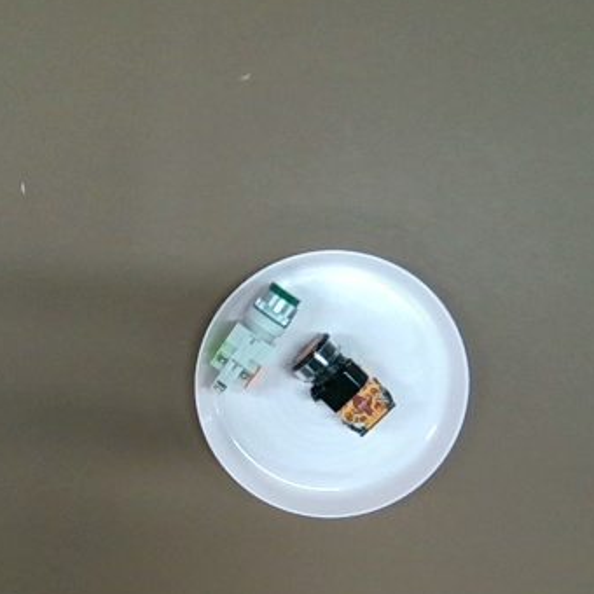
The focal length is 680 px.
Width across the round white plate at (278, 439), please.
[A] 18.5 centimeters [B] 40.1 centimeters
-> A
